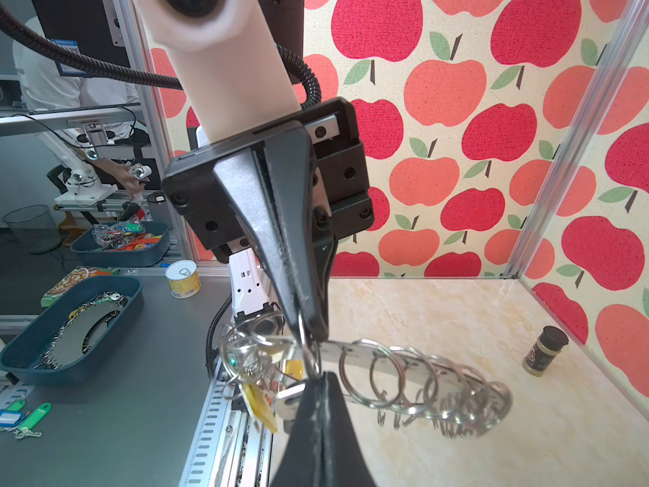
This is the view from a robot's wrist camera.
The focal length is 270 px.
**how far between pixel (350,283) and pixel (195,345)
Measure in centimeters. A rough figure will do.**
approx. 42 centimeters

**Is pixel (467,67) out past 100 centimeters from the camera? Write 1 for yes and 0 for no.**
0

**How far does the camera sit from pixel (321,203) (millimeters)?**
approx. 138 millimeters

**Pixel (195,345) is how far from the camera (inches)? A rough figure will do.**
approx. 24 inches

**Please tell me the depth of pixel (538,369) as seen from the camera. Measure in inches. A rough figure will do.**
approx. 23 inches

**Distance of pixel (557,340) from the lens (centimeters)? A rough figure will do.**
approx. 54 centimeters

